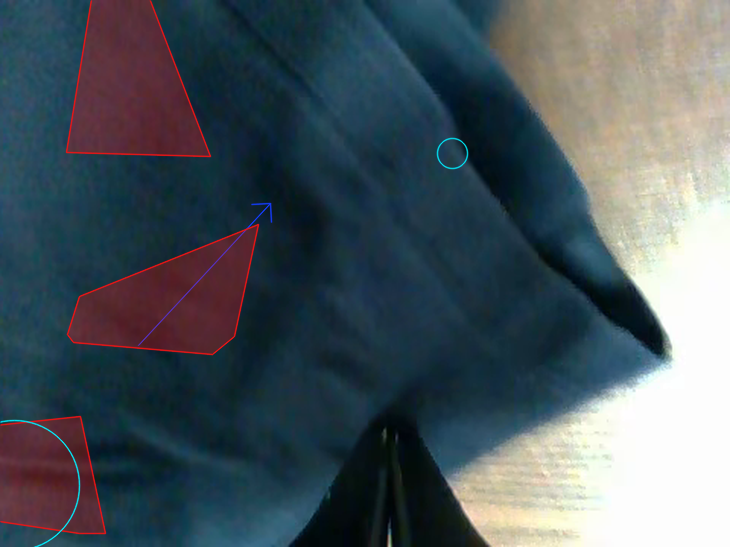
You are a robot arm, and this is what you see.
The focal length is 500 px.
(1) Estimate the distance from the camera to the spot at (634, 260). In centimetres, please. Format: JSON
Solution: {"value_cm": 8.5}
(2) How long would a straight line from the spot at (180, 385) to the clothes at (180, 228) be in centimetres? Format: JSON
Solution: {"value_cm": 3.7}
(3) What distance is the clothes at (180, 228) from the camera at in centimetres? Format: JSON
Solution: {"value_cm": 10.6}
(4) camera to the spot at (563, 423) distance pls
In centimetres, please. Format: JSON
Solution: {"value_cm": 9.8}
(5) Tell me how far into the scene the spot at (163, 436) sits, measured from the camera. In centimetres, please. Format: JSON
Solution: {"value_cm": 12.2}
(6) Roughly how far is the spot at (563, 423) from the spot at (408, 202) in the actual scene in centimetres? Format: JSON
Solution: {"value_cm": 5.5}
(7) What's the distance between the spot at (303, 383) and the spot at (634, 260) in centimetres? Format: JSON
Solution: {"value_cm": 7.0}
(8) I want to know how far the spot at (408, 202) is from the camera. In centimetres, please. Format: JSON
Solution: {"value_cm": 9.0}
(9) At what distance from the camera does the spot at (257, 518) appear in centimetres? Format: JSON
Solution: {"value_cm": 12.3}
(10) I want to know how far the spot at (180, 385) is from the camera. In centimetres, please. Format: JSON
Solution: {"value_cm": 11.7}
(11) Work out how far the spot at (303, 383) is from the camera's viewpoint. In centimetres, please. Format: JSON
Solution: {"value_cm": 10.7}
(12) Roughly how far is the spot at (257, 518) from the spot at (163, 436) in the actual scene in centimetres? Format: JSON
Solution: {"value_cm": 3.1}
